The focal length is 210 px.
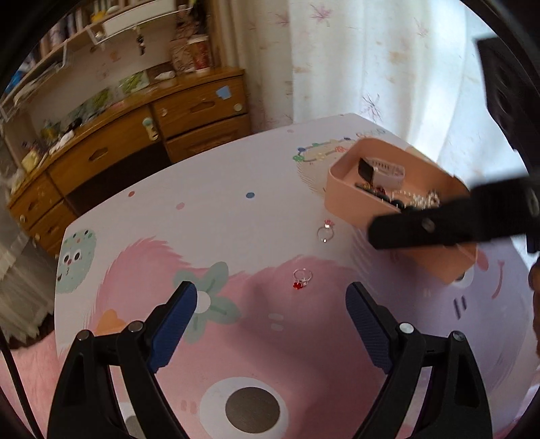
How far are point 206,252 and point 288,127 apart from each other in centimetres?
28.5

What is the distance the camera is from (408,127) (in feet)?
0.99

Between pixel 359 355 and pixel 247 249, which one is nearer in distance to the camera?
pixel 359 355

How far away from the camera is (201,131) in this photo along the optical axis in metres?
0.67

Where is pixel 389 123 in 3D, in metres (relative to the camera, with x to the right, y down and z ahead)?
(0.250, -0.220, 0.337)

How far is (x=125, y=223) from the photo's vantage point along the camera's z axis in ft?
0.77

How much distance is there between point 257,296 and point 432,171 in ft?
0.86

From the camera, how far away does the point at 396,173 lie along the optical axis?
9.24 inches

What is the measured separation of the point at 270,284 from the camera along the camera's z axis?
0.574ft

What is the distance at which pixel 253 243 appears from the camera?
203 mm

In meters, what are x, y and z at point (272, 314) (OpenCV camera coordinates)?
(0.003, 0.069, 0.159)

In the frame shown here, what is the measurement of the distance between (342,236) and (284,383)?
147mm

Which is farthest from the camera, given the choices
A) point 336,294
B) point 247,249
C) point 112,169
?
point 112,169

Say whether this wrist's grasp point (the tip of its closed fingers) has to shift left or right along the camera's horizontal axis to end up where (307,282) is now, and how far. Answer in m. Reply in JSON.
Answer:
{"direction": "right", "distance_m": 0.034}

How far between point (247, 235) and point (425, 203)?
8.44 inches

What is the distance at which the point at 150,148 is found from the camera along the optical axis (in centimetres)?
61.7

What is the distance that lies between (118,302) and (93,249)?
0.353 ft

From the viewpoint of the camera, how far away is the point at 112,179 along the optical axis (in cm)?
60.5

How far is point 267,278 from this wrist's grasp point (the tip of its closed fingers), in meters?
0.05

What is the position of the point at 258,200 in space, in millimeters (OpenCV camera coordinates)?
(-12, -33, 239)

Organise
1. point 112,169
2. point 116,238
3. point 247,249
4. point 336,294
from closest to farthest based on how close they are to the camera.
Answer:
point 336,294 → point 247,249 → point 116,238 → point 112,169

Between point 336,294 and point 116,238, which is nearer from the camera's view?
point 336,294

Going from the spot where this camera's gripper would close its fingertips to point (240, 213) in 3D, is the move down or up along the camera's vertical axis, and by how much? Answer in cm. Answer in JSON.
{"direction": "up", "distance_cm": 5.2}

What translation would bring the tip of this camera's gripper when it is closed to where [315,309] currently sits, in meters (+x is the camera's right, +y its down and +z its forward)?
(0.038, 0.031, 0.028)

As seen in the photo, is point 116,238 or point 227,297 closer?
point 227,297

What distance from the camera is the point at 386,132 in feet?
1.13

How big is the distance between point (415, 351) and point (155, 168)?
841 millimetres
